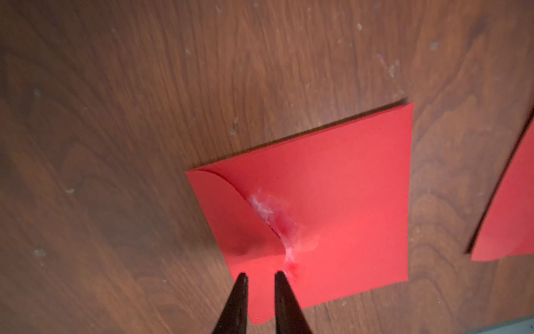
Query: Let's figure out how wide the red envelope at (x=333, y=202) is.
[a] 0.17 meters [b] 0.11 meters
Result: [b] 0.11 meters
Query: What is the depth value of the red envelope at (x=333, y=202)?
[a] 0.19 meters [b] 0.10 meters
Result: [b] 0.10 meters
